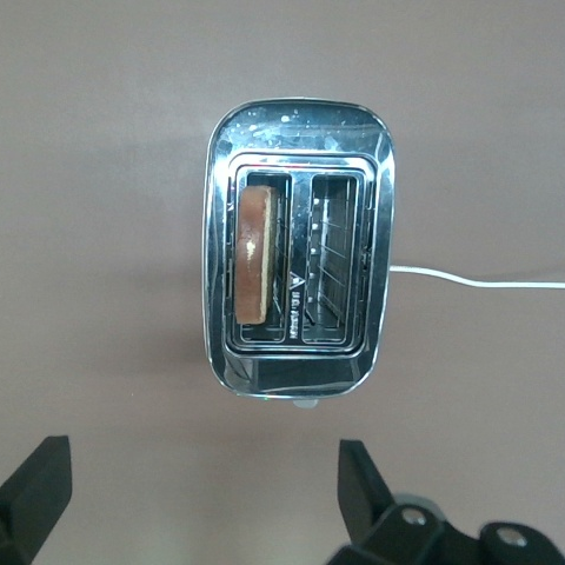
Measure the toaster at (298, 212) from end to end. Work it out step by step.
Actual span ≈ 24.8 cm
Endpoints: (291, 399), (303, 99)
Apparent span = √((303 − 291)² + (399 − 99)²) = 300 px
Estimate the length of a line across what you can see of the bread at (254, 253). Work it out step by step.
Actual span ≈ 10.6 cm
Endpoints: (251, 324), (257, 185)
Apparent span = √((257 − 251)² + (324 − 185)²) = 139 px
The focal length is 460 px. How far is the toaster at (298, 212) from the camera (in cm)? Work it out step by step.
Depth = focal length × actual span / apparent span = 460 × 24.8 / 300 = 38.0 cm
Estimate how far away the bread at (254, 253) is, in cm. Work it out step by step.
Depth = focal length × actual span / apparent span = 460 × 10.6 / 139 = 35.1 cm
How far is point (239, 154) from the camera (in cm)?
35.5
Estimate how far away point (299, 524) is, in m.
0.63
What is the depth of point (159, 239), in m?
0.55
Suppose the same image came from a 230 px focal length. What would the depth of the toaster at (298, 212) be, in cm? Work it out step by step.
Depth = focal length × actual span / apparent span = 230 × 24.8 / 300 = 19.0 cm
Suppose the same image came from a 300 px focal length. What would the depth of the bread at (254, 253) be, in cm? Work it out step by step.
Depth = focal length × actual span / apparent span = 300 × 10.6 / 139 = 22.9 cm
